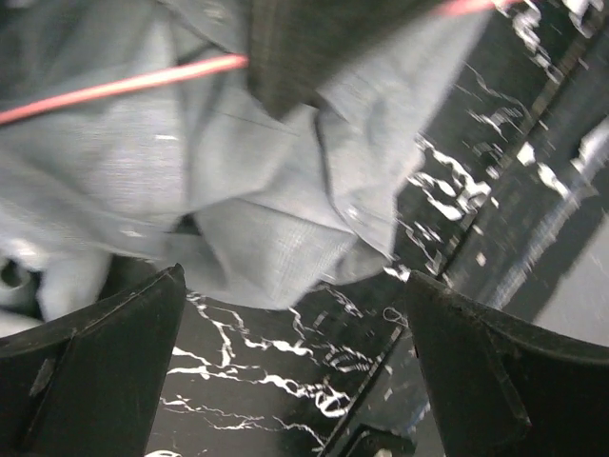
[request] Is the surface at x=458, y=339 more remote from the camera than the surface at x=116, y=21?
[reply] no
[request] Given the surface at x=185, y=115 and the surface at x=155, y=400, return the one farther from the camera.
[reply] surface at x=185, y=115
[request] Tell me the distance from the camera to the surface at x=287, y=210. In centimetres, please. Roughly is fine. Just the number.
[reply] 23
[request] Relative to the surface at x=246, y=171, how far back does the surface at x=579, y=151 sit? In centimetres, please. Roughly is fine. Just the number.
[reply] 12
[request] I'd like to know the distance between the surface at x=185, y=115 and the surface at x=116, y=21. In centimetres, please. Roughly is fine. Just the number.
[reply] 6
[request] I want to know how far the surface at x=579, y=151 is from the surface at x=246, y=171. In centimetres, please. Roughly is fine. Just the number.
[reply] 29
